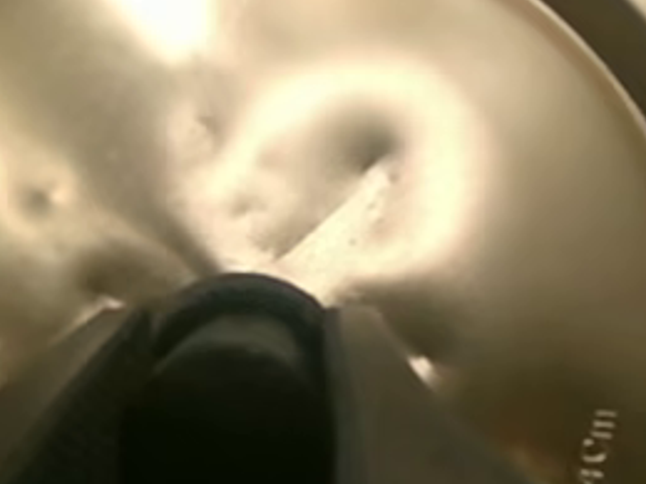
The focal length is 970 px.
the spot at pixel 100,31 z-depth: 5 in.
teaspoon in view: No.
